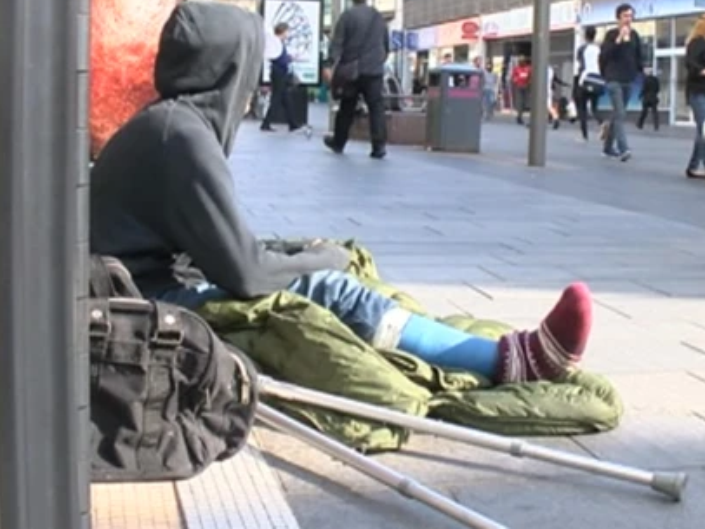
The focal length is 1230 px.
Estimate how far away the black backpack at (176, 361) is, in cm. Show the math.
Edge pixels: (113, 257), (113, 481)
Actual size: about 39.0 cm
Size in pixels = 481 - 257 = 224 px
Depth = focal length * actual size / size in pixels = 1230 * 39.0 / 224 = 214.2 cm
